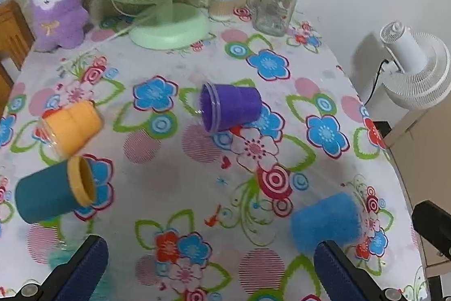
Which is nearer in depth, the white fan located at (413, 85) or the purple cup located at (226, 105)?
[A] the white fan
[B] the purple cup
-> B
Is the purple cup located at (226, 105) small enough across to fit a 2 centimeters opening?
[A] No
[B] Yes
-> A
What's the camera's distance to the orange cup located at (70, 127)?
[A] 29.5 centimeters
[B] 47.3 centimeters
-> A
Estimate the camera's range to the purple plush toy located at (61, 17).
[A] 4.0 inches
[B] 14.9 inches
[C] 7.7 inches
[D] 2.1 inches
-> B
